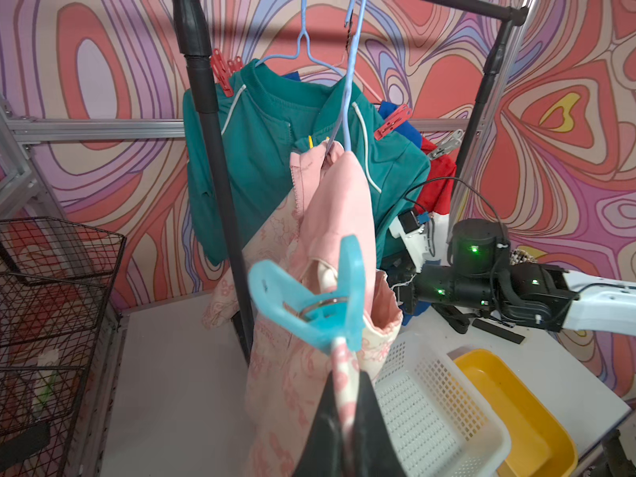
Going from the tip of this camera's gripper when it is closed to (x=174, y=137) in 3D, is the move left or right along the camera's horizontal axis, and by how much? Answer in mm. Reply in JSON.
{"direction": "left", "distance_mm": 316}

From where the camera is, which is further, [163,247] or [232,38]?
[163,247]

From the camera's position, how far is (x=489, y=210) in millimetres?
930

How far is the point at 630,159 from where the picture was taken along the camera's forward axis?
21.85 inches

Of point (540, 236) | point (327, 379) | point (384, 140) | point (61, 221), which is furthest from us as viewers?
point (540, 236)

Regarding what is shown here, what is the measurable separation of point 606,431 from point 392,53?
1.005 meters

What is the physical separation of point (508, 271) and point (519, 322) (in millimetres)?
67

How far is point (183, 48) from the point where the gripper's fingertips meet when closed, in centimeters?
33.2

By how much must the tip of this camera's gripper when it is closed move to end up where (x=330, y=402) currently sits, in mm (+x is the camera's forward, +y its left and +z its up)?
(-18, 6, 5)

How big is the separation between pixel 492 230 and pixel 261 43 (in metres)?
0.587

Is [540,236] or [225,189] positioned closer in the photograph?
[225,189]

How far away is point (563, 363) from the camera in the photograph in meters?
0.672

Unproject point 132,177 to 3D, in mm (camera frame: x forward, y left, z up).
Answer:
(642, 412, 129)

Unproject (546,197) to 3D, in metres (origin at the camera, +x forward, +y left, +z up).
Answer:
(0.737, -0.691, 0.115)

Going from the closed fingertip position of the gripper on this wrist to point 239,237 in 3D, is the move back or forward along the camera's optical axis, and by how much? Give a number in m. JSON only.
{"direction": "forward", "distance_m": 0.341}

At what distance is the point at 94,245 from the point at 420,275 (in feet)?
2.445

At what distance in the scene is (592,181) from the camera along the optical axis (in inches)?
24.77

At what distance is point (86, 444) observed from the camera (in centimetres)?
56.0

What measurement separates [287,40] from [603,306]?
0.721 metres

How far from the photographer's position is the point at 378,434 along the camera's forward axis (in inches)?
2.56

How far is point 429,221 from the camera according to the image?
1.344ft

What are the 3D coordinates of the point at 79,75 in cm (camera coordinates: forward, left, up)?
(52.5, 42.9, 27.7)

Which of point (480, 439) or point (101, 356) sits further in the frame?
point (101, 356)

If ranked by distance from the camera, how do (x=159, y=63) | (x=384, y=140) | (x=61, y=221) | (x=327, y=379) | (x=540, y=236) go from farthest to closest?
(x=540, y=236), (x=61, y=221), (x=159, y=63), (x=384, y=140), (x=327, y=379)

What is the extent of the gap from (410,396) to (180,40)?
0.703 meters

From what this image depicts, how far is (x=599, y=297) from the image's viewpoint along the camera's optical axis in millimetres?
299

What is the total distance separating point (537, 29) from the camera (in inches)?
27.48
